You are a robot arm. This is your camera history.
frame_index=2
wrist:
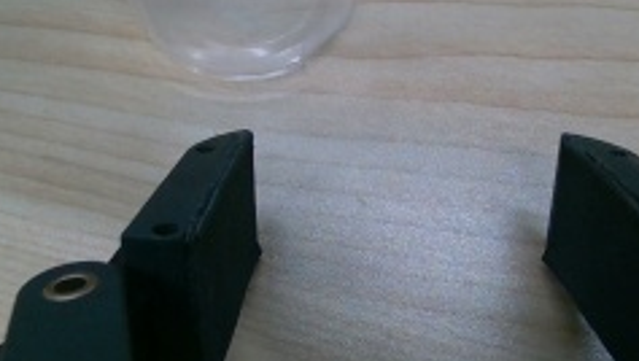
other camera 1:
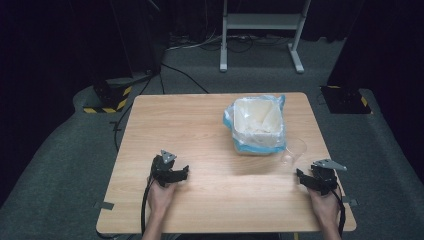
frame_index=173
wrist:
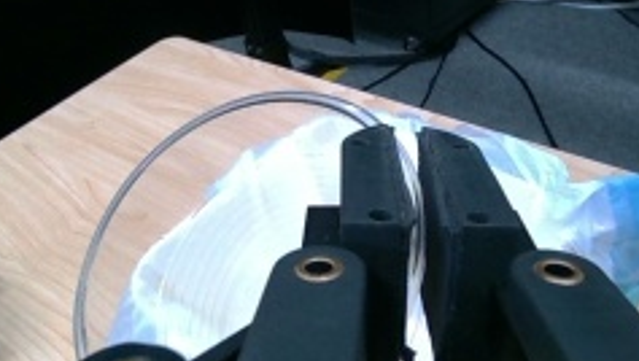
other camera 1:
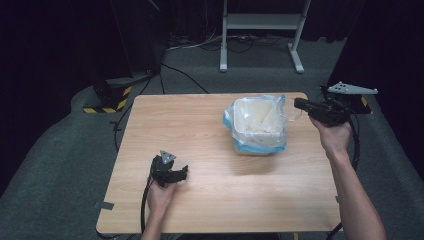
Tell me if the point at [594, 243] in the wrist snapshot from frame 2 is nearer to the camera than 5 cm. No.
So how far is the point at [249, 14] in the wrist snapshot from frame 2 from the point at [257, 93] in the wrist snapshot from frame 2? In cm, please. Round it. Around 2 cm, point to point.
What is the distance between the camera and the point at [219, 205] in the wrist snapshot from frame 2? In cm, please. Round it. Approximately 8 cm.
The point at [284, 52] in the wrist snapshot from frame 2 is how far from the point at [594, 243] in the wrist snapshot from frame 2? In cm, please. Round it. Estimated: 7 cm.
